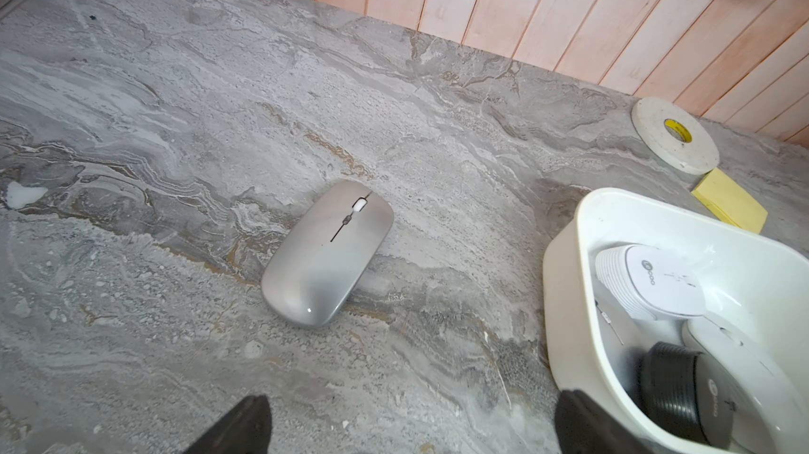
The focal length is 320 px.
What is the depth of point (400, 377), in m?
0.207
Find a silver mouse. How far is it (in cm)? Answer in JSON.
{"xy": [322, 257], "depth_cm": 20.7}
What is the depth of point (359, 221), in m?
0.227
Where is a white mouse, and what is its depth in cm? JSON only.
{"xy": [769, 406], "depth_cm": 22.5}
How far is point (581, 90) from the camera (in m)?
0.429
